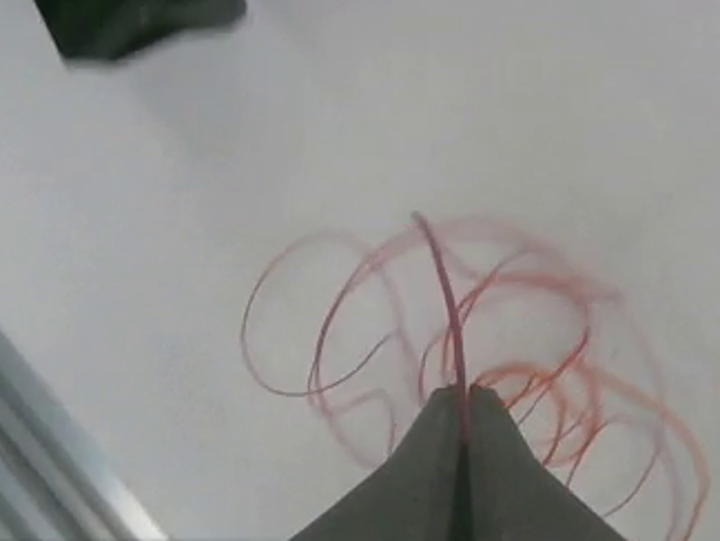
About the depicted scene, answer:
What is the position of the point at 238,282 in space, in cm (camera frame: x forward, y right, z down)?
(46.9, -6.3, 0.7)

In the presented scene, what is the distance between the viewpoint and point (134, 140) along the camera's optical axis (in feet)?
1.582

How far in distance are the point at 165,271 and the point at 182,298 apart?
0.056 ft

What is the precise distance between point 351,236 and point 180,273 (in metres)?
0.092

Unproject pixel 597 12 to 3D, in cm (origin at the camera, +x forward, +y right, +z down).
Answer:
(48.9, 13.6, -14.8)

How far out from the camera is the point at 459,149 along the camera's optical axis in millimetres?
478

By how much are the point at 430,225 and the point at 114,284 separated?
170mm

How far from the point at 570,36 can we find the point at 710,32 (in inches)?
3.27

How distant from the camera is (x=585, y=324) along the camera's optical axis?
1.514ft

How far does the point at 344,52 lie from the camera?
1.600 ft

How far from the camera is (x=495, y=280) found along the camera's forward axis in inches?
18.36

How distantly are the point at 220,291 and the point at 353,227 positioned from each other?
3.07 inches

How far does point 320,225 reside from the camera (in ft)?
1.552

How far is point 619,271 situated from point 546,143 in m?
0.082

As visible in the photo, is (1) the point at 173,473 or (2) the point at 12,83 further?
(2) the point at 12,83

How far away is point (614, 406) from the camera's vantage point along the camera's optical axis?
17.89 inches

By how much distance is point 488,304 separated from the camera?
464 millimetres

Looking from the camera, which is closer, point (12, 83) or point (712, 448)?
point (712, 448)

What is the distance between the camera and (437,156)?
0.478m

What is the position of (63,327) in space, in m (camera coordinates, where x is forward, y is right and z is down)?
(0.468, -0.152, 0.030)
